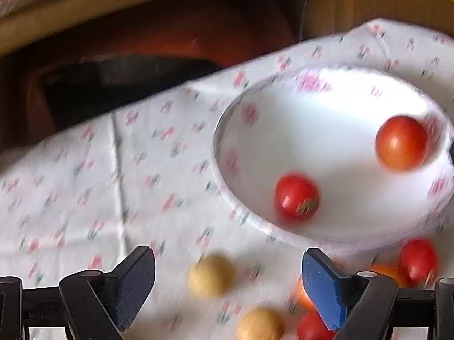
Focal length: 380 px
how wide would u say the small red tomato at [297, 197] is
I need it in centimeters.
2.9 cm

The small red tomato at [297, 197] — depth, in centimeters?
23.5 cm

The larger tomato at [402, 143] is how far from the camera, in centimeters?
24.6 cm

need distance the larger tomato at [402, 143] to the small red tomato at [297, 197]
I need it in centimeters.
8.6 cm

